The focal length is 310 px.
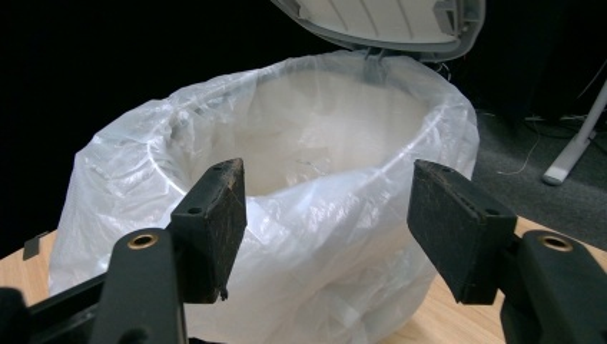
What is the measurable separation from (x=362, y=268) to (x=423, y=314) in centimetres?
19.9

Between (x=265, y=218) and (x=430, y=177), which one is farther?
(x=265, y=218)

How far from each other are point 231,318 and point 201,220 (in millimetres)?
89

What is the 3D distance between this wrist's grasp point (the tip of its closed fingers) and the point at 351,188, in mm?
39

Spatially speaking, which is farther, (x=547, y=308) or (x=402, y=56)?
(x=402, y=56)

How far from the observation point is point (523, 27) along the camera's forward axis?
4.283 ft

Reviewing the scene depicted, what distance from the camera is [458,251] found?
0.256 ft

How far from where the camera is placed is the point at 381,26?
0.243 meters

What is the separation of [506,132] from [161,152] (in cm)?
183.2

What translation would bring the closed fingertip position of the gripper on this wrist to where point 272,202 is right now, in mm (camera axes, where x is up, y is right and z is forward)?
(-7, -22, 28)

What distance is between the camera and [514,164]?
1.424 metres

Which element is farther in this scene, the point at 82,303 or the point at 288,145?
the point at 288,145

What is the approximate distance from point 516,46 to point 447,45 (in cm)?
150.9

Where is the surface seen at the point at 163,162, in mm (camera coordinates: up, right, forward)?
(6, -89, 200)

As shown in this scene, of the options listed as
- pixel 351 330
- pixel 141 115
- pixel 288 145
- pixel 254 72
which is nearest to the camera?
pixel 351 330

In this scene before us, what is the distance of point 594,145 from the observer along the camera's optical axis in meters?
1.455

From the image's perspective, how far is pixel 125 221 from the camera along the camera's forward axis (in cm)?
14.3

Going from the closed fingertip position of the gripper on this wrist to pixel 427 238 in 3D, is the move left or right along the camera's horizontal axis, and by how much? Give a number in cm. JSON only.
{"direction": "right", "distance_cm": 2.9}

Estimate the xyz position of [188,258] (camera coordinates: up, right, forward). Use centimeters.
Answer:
(-2.0, -2.7, 7.2)

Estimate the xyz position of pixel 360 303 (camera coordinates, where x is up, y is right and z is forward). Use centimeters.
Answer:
(-8.3, 3.6, 19.5)

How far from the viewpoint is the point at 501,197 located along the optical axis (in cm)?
128.0

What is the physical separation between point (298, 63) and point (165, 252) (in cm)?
27.9

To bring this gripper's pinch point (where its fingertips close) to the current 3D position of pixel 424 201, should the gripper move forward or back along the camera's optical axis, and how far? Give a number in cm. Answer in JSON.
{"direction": "back", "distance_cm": 1.7}

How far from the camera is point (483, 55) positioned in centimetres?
162.0

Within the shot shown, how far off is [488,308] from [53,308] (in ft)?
1.275

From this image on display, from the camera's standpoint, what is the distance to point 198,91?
27.5 cm

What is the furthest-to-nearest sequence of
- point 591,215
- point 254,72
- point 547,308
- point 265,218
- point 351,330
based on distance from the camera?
point 591,215, point 254,72, point 351,330, point 265,218, point 547,308
